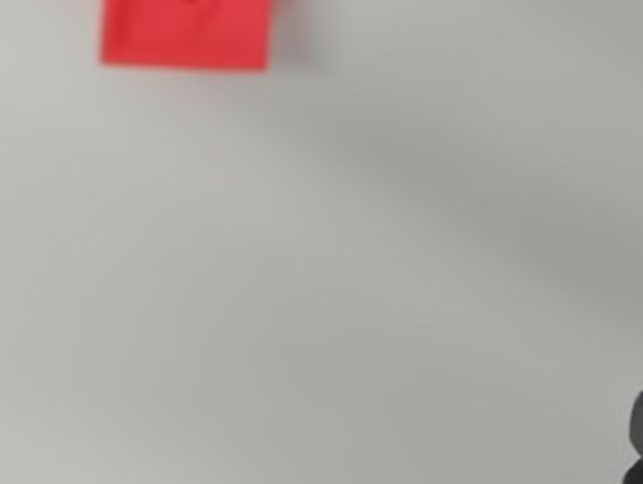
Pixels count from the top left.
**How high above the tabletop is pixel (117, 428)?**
0.000 m.

